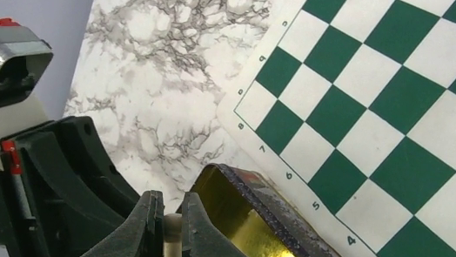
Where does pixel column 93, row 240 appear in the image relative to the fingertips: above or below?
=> Below.
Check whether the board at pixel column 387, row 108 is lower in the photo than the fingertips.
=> No.
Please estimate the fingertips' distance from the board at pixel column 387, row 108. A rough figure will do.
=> Roughly 19 cm.
